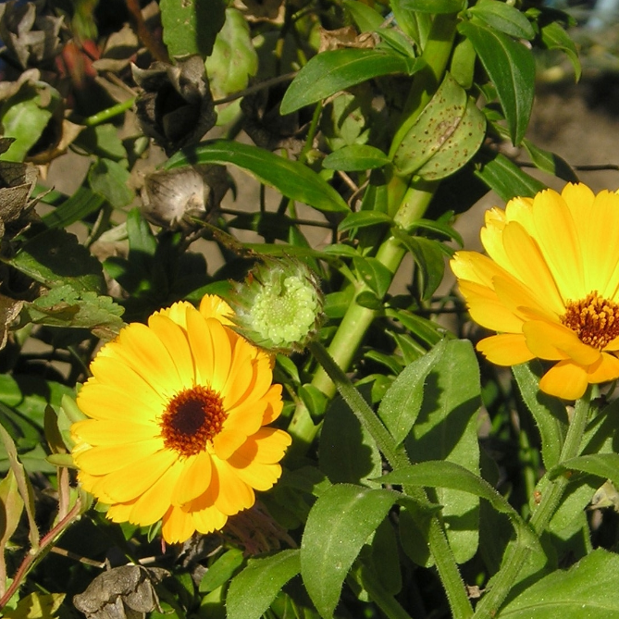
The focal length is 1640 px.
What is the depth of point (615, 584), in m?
0.304
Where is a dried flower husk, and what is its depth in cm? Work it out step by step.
Pixel: (121, 600)
Opposite edges: (86, 617), (167, 575)
Apparent size = sqrt((167 - 86)^2 + (617 - 575)^2) = 91 px
Physical size: about 1.8 cm
Distance from the camera = focal length * physical size / apparent size = 1640 * 1.8 / 91 = 32.4 cm
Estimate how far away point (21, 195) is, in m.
0.310
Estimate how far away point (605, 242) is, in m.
0.311
